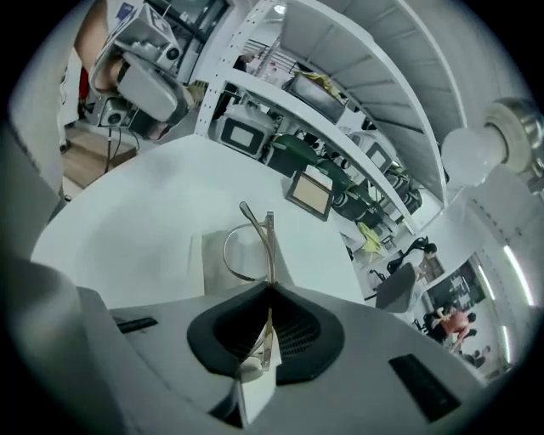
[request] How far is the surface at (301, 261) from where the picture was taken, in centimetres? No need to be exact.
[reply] 23 centimetres
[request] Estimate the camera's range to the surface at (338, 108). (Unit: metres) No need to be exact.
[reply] 0.42 metres
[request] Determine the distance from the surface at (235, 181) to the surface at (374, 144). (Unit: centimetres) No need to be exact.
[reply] 86 centimetres
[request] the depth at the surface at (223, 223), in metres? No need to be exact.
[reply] 0.21 metres
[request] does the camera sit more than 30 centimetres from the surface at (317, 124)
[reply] yep
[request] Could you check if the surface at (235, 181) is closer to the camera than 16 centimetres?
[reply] nope
